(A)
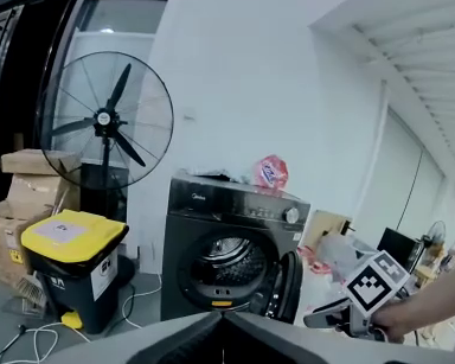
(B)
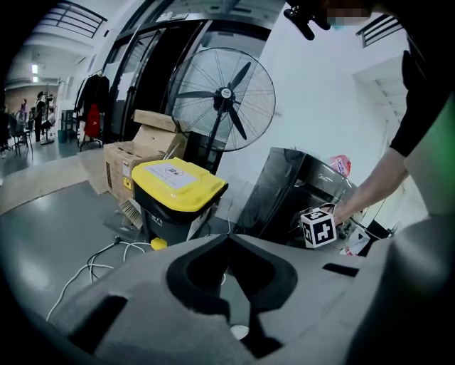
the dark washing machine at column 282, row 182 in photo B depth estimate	1.4 ft
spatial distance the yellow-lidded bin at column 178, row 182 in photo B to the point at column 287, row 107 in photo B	3.8 ft
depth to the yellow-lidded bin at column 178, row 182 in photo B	1.3 ft
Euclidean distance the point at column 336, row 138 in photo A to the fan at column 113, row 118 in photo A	6.0 ft
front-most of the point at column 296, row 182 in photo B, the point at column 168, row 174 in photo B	the point at column 296, row 182 in photo B
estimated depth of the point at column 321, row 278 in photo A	3.3 ft
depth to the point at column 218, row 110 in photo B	2.3 ft
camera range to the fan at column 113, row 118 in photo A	3.0 ft
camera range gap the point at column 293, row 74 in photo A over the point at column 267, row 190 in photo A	1.9 ft
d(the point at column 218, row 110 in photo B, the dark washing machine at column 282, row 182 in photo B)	2.2 ft
